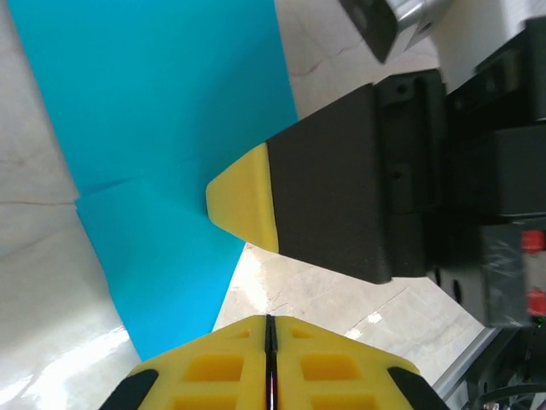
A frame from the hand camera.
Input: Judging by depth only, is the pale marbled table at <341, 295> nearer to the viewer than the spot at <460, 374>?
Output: yep
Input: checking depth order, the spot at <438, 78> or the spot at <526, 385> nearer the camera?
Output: The spot at <438, 78>, it seems.
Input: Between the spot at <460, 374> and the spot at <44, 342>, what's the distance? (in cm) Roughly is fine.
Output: Somewhere around 30 cm.
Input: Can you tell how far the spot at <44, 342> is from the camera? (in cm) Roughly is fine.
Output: I'd say 11 cm.
